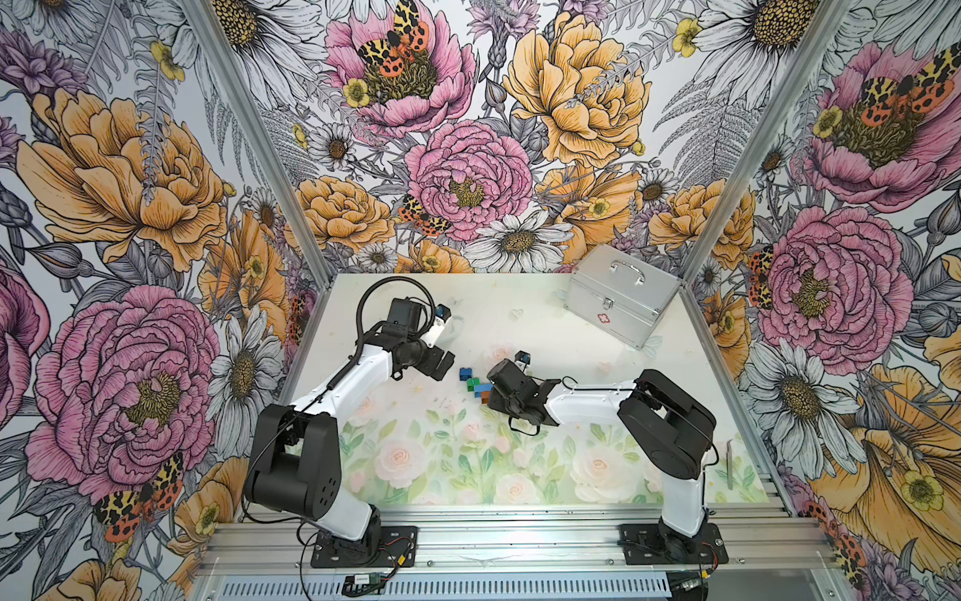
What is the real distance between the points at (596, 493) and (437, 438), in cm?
37.5
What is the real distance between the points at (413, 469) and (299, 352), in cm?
52.0
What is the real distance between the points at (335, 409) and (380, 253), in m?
0.80
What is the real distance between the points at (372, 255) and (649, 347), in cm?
88.0
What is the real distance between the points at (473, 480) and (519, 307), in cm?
51.9
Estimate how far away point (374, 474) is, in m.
0.85
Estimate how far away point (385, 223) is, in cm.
111.4
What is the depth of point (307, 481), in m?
0.44
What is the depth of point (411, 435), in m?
0.91
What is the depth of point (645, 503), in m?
0.81
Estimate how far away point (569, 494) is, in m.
0.82
